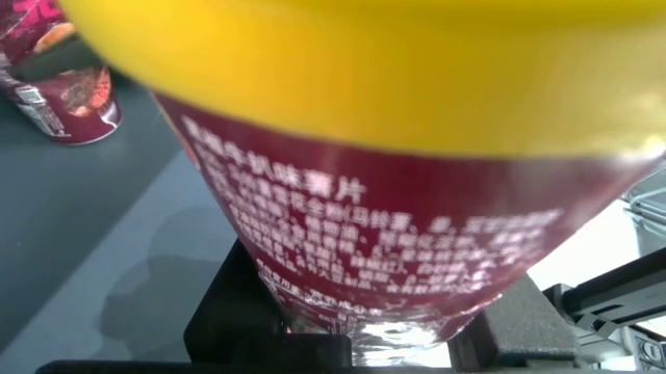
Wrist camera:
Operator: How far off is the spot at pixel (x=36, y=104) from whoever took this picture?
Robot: Around 25.5 cm.
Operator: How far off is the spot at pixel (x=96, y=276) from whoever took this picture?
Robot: Around 24.5 cm.
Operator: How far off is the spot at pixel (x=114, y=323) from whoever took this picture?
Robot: Around 23.1 cm.
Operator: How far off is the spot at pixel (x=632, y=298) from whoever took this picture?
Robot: Around 22.9 cm.
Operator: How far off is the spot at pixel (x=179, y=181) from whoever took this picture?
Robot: Around 31.1 cm.
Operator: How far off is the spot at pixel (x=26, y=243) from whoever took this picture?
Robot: Around 24.7 cm.
